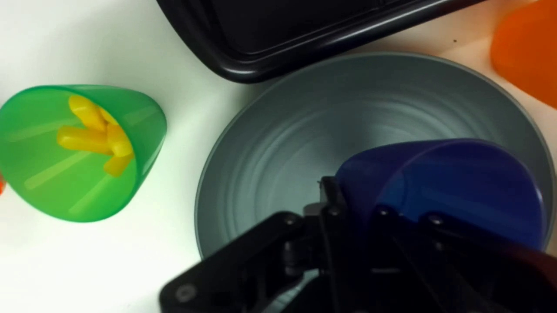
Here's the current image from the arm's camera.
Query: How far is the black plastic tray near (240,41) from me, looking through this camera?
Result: Approximately 0.220 metres
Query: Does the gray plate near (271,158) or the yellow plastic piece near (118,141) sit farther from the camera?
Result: The gray plate
